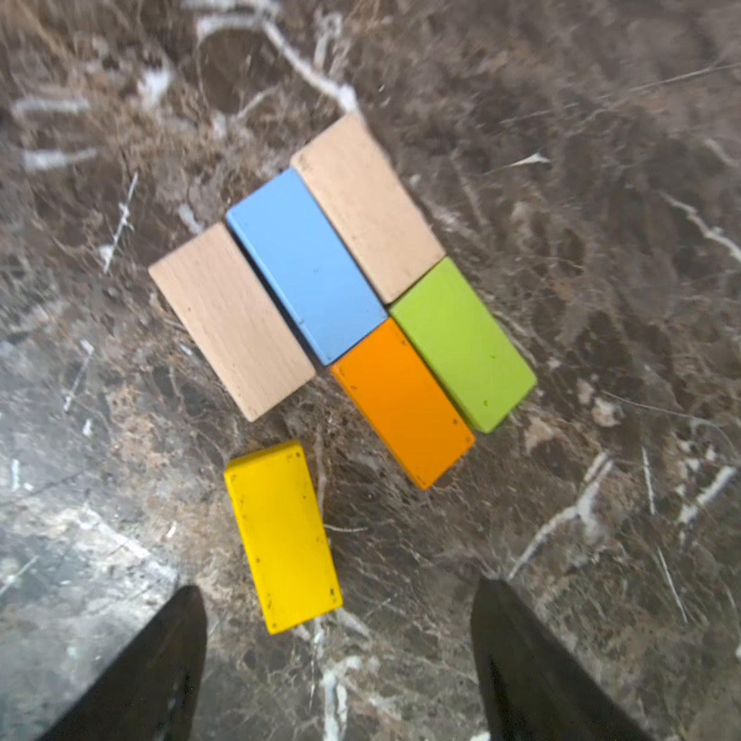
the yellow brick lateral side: Left.
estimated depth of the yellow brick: 15.0 cm.
